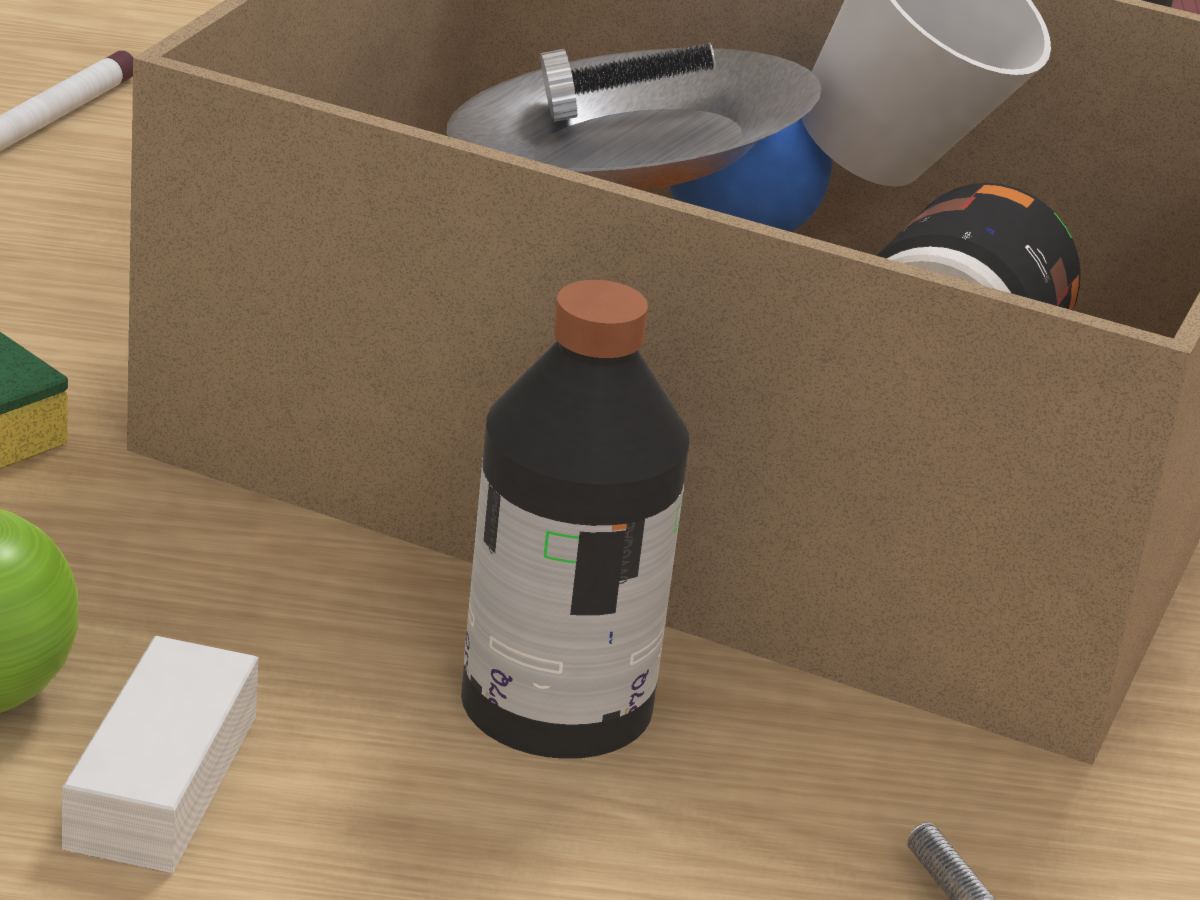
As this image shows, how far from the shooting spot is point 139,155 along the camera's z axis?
1070 millimetres

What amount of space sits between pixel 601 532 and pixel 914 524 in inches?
4.96

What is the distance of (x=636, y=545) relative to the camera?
95.6 centimetres

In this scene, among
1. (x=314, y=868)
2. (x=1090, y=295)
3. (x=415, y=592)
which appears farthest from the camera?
(x=1090, y=295)

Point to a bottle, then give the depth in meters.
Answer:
(575, 537), 0.948 meters

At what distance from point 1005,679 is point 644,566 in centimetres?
14.9

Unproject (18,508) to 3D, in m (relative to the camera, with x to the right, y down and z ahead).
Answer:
(-0.223, 0.022, 1.096)

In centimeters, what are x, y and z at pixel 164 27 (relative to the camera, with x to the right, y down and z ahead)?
(-22.9, -22.2, 149.8)

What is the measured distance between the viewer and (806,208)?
120.2cm

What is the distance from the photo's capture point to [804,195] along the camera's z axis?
3.923 ft

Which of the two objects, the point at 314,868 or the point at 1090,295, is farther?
the point at 1090,295

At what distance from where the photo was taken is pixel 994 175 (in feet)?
4.13

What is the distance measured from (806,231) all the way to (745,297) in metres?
0.32

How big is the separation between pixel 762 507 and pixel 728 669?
65mm

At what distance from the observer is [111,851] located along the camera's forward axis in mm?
922

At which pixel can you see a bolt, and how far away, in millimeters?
[945,864], 941 millimeters

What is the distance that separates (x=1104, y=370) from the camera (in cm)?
95.1

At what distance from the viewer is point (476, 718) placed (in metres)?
1.00

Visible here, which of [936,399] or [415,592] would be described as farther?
[415,592]
